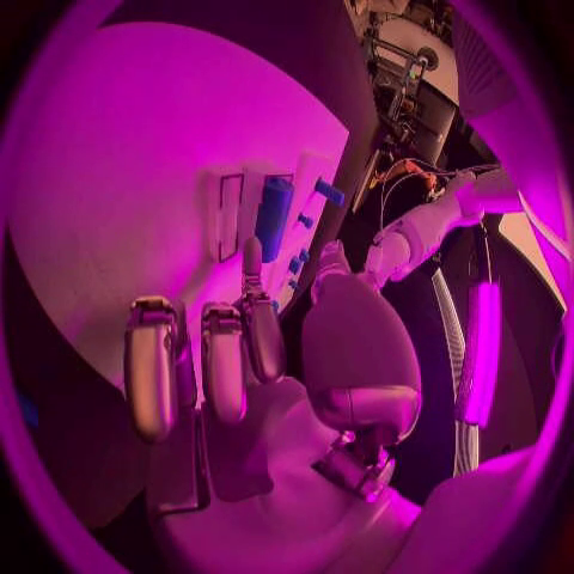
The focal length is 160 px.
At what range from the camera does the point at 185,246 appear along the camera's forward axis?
0.321 ft

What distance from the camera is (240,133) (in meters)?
0.087

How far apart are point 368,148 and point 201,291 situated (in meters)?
0.600

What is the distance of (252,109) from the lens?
82mm

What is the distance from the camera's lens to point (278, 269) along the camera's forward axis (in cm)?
26.6

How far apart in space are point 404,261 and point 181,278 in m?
0.427

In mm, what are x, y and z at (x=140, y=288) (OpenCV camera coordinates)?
(-90, 2, 78)

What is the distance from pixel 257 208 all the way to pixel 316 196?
15.3cm

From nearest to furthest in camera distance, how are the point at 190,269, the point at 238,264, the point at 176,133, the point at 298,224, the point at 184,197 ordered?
the point at 176,133 → the point at 184,197 → the point at 190,269 → the point at 238,264 → the point at 298,224

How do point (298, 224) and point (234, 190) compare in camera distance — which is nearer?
point (234, 190)

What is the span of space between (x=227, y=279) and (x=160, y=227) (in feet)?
0.291

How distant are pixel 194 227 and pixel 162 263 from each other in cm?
2.9

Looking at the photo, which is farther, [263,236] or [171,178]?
[263,236]

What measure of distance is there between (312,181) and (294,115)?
0.095 meters

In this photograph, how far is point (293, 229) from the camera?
228 millimetres

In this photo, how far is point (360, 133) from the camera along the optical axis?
28.9cm

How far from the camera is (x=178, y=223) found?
0.085 meters

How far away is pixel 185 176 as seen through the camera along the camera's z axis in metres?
0.074

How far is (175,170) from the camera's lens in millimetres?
66

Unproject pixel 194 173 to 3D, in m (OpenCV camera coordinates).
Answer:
(-0.052, -0.053, 0.077)

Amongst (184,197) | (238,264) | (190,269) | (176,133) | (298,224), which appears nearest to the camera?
(176,133)

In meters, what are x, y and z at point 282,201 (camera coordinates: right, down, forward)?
(0.000, -0.053, 0.118)

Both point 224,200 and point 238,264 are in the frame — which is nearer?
point 224,200
